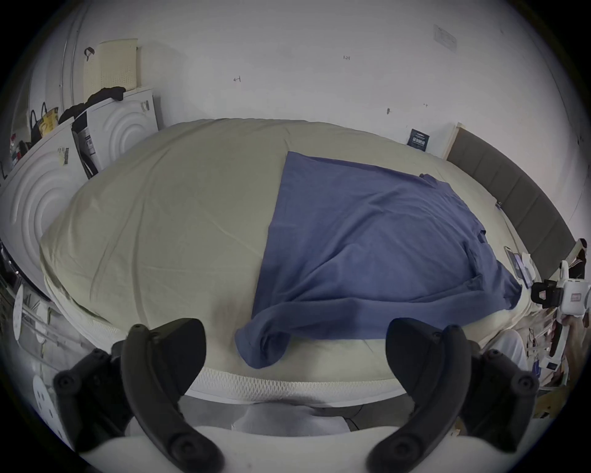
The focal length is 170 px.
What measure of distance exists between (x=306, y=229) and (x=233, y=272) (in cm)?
12.8

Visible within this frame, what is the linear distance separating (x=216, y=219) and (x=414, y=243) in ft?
1.145

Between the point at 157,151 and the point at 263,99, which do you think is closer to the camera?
the point at 157,151

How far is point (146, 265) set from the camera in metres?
0.201

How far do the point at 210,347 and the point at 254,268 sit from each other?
113 mm

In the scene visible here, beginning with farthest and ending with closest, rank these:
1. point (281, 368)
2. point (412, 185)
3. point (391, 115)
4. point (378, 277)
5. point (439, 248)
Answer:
point (391, 115) > point (412, 185) > point (439, 248) > point (378, 277) > point (281, 368)

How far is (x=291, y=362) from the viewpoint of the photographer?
15.2 cm

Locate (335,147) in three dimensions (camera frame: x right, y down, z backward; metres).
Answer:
(0.142, -0.320, -0.562)

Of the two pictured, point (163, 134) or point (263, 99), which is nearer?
point (163, 134)

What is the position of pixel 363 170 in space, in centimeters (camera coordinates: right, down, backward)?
(18.1, -17.9, -42.8)

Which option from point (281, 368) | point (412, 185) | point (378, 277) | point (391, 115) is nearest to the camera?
point (281, 368)

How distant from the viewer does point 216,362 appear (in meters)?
0.141

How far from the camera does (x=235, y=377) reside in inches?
5.19

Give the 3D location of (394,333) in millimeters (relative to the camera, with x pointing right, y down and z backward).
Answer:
(53, 52, -76)

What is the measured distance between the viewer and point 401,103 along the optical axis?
794mm

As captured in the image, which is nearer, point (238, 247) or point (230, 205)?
point (238, 247)

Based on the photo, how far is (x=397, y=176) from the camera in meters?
0.428

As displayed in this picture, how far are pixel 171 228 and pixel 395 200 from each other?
45.4 centimetres

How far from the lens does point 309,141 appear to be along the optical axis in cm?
57.8

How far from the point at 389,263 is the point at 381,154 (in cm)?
56.1

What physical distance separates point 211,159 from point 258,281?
400mm

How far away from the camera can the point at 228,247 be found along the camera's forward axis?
24.1 cm

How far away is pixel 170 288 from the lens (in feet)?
0.614
